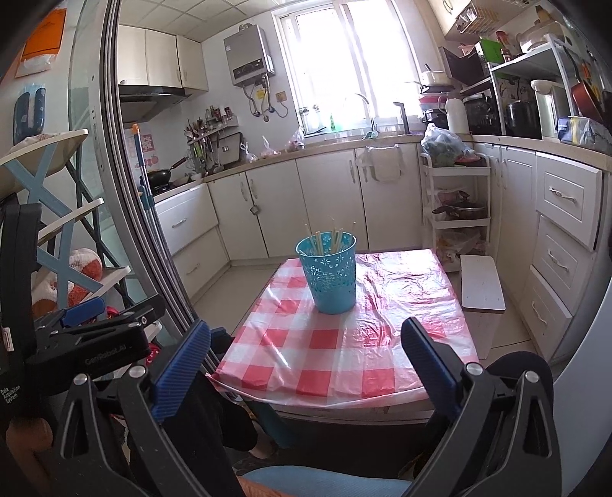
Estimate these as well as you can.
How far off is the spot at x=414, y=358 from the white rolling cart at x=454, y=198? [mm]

The actual distance between the white rolling cart at x=454, y=198 and the spot at x=414, y=358 is close to 1377mm.

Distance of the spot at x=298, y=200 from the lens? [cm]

From where the picture was taken, the spot at x=298, y=200 is about 150.1cm away.

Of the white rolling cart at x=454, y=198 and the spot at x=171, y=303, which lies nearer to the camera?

The nearer to the camera, of the white rolling cart at x=454, y=198 and the spot at x=171, y=303, is the spot at x=171, y=303.

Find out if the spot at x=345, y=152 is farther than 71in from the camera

No.

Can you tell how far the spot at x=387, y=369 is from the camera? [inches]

Relative to the camera, the spot at x=387, y=369 sits at a depth of 13.9in.

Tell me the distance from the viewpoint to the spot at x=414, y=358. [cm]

The spot at x=414, y=358 sits 9.5cm from the camera.

